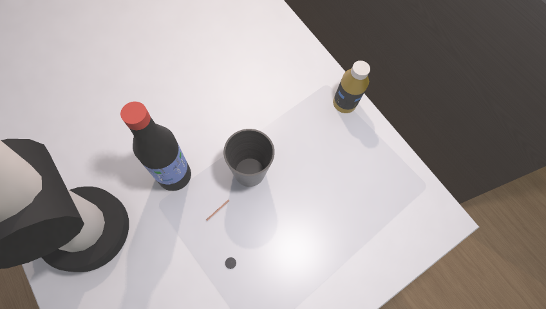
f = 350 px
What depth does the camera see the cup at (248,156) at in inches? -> The cup at (248,156) sits about 24.9 in away.
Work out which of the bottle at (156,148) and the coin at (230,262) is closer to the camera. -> The bottle.
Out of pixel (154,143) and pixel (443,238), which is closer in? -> Looks like pixel (154,143).
